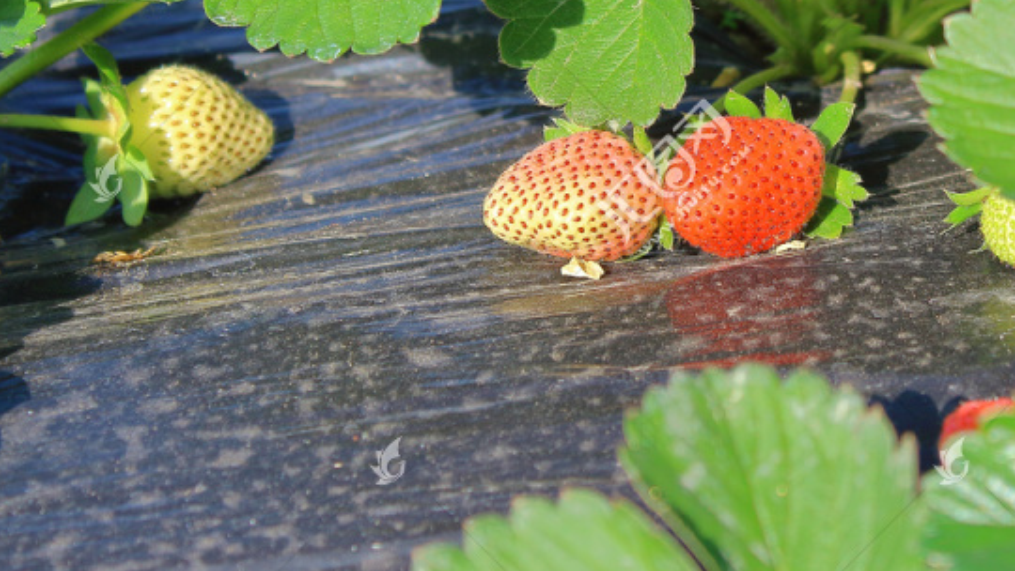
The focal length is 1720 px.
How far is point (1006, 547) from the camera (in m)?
0.22
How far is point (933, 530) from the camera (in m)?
0.22
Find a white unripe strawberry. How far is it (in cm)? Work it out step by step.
Location: (194, 130)
Edge pixels: (126, 96), (262, 160)
Size in pixels = √((262 - 126)² + (160 - 96)²) = 150 px
Actual size ≈ 3.2 cm
Depth = focal length × actual size / size in pixels = 1720 × 3.2 / 150 = 36.7 cm
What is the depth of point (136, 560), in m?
0.28
